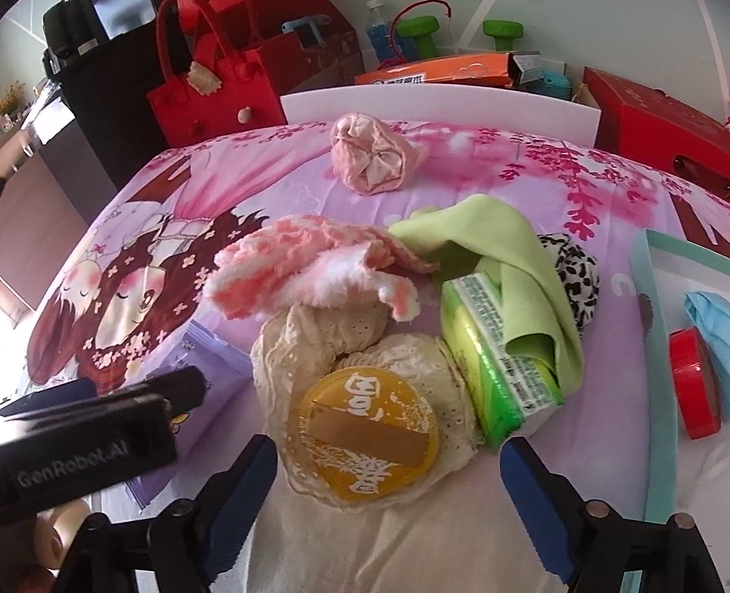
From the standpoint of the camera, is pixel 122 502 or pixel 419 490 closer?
pixel 419 490

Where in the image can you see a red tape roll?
(695, 394)

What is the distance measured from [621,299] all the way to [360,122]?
217mm

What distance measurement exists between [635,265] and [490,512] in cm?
17.9

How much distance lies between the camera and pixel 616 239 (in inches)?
7.66

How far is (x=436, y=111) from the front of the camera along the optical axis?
1.164 ft

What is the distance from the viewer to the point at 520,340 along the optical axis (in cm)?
10.5

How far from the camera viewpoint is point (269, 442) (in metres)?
0.098

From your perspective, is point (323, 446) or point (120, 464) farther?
point (323, 446)

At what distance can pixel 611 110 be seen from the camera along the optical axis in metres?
0.324

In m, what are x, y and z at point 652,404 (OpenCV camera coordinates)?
(0.145, 0.048, 0.117)

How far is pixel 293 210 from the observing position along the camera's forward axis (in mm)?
263

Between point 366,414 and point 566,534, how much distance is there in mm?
77

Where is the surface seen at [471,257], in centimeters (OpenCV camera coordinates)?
(4.8, -1.9, 14.8)

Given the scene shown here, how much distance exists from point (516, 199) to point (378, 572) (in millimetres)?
254

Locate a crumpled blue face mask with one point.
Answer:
(725, 344)

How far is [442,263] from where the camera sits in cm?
16.9

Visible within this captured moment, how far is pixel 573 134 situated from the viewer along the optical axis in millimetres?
303

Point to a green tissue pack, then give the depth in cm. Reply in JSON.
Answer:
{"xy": [495, 377], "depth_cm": 10.6}

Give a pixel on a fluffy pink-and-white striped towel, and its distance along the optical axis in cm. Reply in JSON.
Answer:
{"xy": [303, 273], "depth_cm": 14.7}

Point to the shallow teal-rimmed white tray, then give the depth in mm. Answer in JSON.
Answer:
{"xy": [649, 344], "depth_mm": 136}

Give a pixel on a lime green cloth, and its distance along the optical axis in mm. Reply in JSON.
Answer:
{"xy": [495, 257], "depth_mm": 129}

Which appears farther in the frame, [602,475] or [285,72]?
[285,72]
